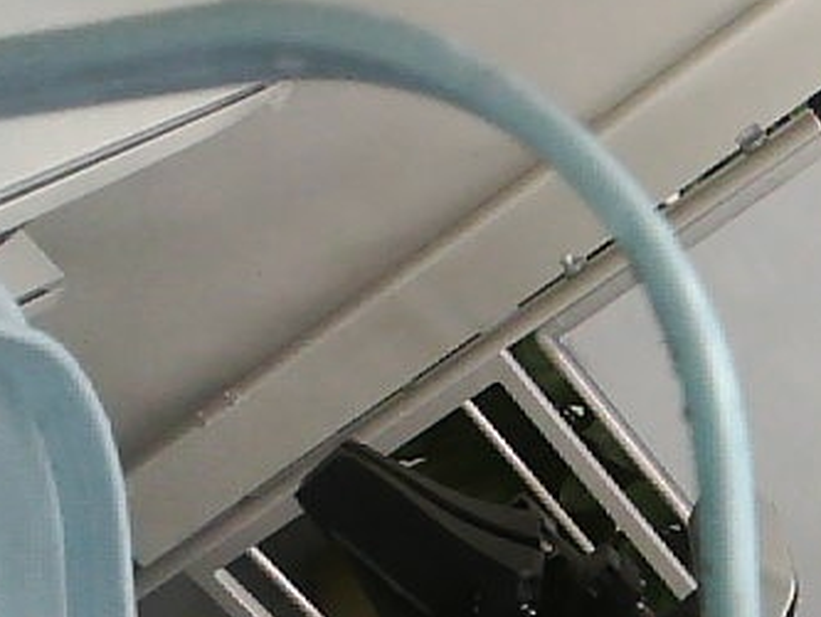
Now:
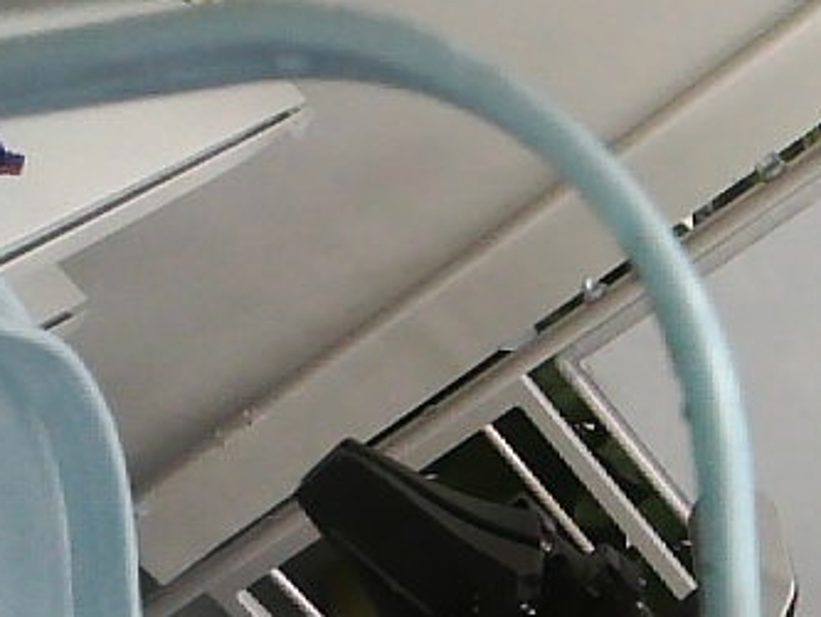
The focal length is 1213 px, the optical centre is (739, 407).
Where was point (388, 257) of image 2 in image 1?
[369, 236]
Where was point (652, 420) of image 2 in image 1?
[634, 399]
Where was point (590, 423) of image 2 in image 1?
[576, 406]
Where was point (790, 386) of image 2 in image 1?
[773, 362]
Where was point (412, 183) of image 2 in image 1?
[394, 161]
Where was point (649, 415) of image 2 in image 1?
[631, 393]
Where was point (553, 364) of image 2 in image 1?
[534, 340]
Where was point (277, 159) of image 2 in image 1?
[256, 135]
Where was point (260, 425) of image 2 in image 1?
[241, 406]
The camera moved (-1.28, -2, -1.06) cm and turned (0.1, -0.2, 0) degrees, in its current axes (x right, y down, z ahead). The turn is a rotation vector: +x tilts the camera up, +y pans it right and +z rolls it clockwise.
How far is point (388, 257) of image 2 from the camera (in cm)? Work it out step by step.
Same point in image 1: (369, 236)
Lens distortion: small
With the camera's turn undone = (369, 236) rotated by (-0.1, 0.2, 0) degrees = (374, 238)
Disparity in y = 238 - 257 = -19 px
Pixels from centre = 238 - 407 = -169 px
Depth = (focal length · move down - pixels from centre · move ahead) / disparity = (1213 · (-2) - (-169) · (-1.06)) / (-19) = (-2426 - 179.14) / (-19) = -2605.14 / (-19) = 137.1 cm
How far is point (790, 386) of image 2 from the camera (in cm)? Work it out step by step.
Same point in image 1: (773, 362)
Lens distortion: small
With the camera's turn undone = (773, 362) rotated by (-0.1, 0.2, 0) degrees = (777, 364)
Disparity in y = 364 - 386 = -22 px
Pixels from centre = 364 - 407 = -43 px
Depth = (focal length · move down - pixels from centre · move ahead) / disparity = (1213 · (-2) - (-43) · (-1.06)) / (-22) = (-2426 - 45.58) / (-22) = -2471.58 / (-22) = 112.3 cm
